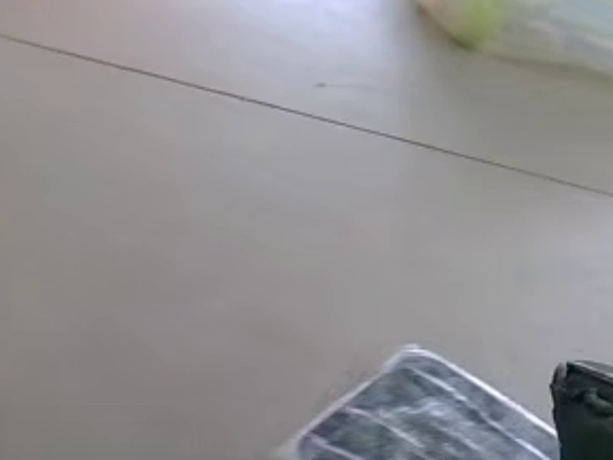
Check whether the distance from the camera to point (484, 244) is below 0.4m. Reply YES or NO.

YES

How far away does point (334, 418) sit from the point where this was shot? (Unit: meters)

~0.132m

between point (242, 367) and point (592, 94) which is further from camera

point (592, 94)

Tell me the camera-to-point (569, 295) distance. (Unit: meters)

~0.213m

